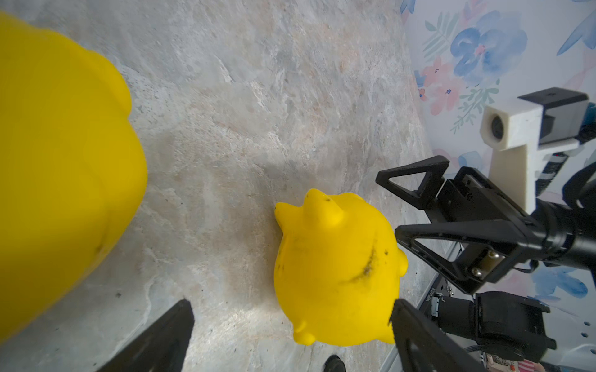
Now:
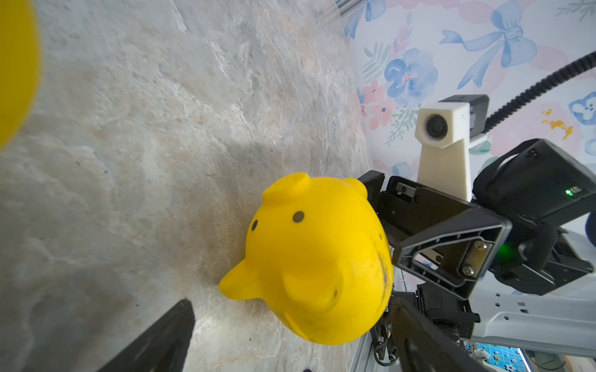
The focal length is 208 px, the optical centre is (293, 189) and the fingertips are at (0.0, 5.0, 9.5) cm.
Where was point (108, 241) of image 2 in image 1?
[184, 249]
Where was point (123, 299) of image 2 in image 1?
[194, 286]
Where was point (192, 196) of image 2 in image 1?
[237, 213]
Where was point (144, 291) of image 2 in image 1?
[206, 281]
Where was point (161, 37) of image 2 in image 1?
[213, 94]
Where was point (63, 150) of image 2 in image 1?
[159, 193]
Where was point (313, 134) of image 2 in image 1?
[351, 139]
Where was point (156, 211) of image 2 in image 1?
[212, 226]
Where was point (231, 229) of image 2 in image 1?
[267, 236]
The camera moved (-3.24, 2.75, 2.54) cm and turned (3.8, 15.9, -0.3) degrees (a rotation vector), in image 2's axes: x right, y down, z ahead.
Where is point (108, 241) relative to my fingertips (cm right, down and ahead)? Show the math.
Same point in image 1: (184, 249)
Lens distortion: small, but non-square pixels can throw off triangulation
Depth: about 9.9 cm
Right of the camera: about -8.8 cm
Down from the camera: about 2.3 cm
From the fingertips = (right, down, depth) - fingertips = (-8.8, 2.3, 9.9) - (0.0, 5.0, 9.5) = (-8.8, -2.7, 0.4) cm
Between the fingers? no
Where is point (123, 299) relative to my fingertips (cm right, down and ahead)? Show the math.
Same point in image 1: (194, 286)
Lens distortion: small, but non-square pixels can throw off triangulation
Depth: about 10.0 cm
Right of the camera: about -8.2 cm
Down from the camera: about 5.0 cm
From the fingertips = (right, down, depth) - fingertips = (-8.2, 5.0, 10.0) - (0.0, 5.0, 9.5) = (-8.2, 0.0, 0.5) cm
Between the fingers? no
